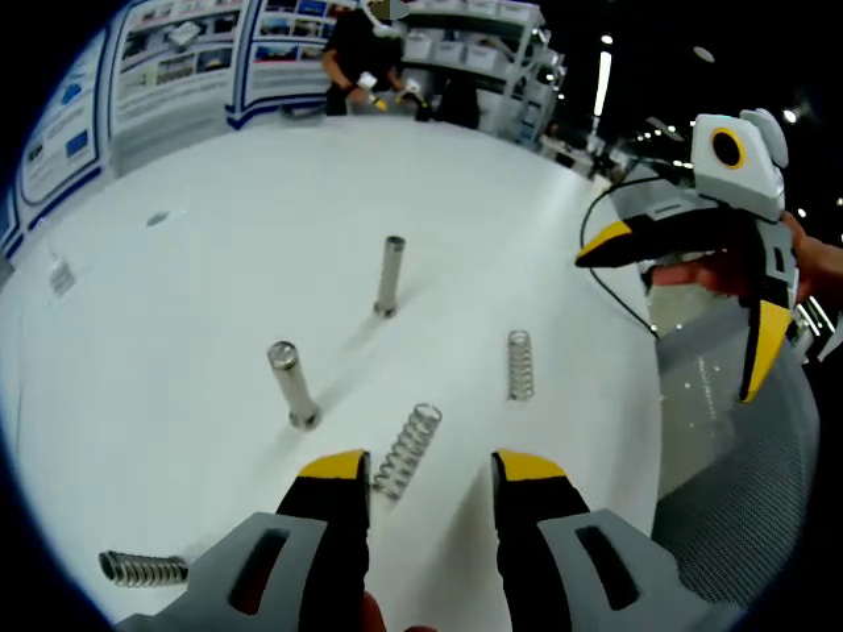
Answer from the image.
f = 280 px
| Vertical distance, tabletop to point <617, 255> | 90 mm. |
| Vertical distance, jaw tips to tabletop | 20 mm. |
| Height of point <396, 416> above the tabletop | 0 mm. |
